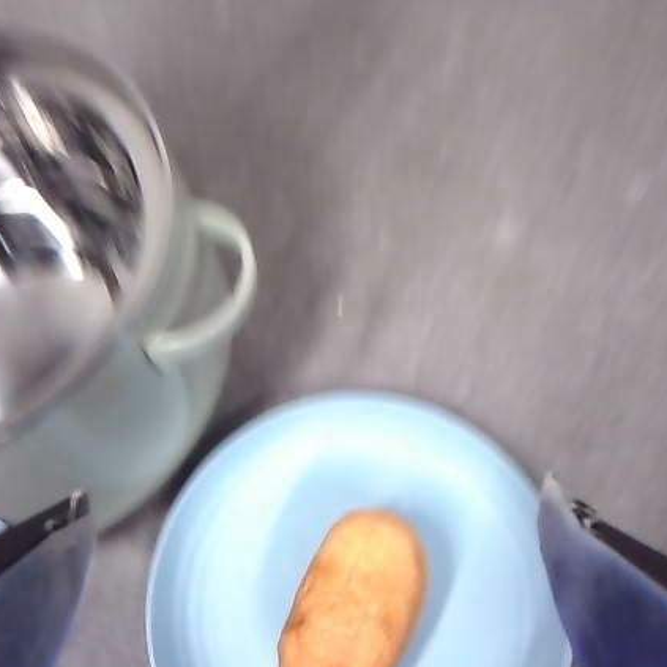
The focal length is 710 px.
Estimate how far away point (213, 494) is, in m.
0.370
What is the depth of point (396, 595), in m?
0.302
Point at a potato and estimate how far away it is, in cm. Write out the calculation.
Location: (355, 604)
Edge pixels: (298, 590), (411, 634)
Apparent size = √((411 − 298)² + (634 − 590)²) = 121 px
Actual size ≈ 5.2 cm
Depth = focal length × actual size / apparent size = 710 × 5.2 / 121 = 30.5 cm
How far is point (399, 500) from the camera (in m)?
0.372
